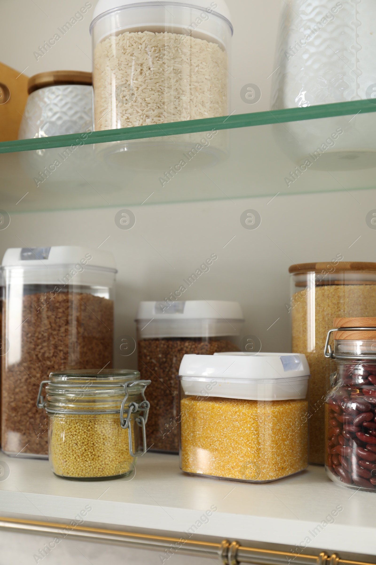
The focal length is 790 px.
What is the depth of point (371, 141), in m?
0.683
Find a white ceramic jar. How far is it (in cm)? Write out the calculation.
Position in the image: (57, 104)
Endpoints: (18, 133), (91, 79)
Size in pixels = √((91 - 18)² + (133 - 79)²) = 91 px
Physical size ≈ 9.1 cm
Depth = focal length × physical size / size in pixels = 790 × 9.1 / 91 = 79.0 cm
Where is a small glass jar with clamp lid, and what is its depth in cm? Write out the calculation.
Position in the image: (95, 422)
Endpoints: (89, 479), (99, 371)
Size in pixels = √((99 - 89)² + (479 - 371)²) = 108 px
Physical size ≈ 9.5 cm
Depth = focal length × physical size / size in pixels = 790 × 9.5 / 108 = 69.5 cm
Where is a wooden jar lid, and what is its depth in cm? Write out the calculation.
Position in the image: (58, 79)
Endpoints: (27, 82), (92, 75)
Size in pixels = √((92 - 27)² + (82 - 75)²) = 65 px
Physical size ≈ 6.6 cm
Depth = focal length × physical size / size in pixels = 790 × 6.6 / 65 = 80.2 cm
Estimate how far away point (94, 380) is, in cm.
69.4
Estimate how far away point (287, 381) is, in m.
0.677
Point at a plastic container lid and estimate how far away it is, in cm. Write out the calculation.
Position in the image: (246, 376)
Endpoints: (178, 373), (308, 377)
Size in pixels = √((308 - 178)² + (377 - 373)²) = 130 px
Physical size ≈ 11.1 cm
Depth = focal length × physical size / size in pixels = 790 × 11.1 / 130 = 67.5 cm
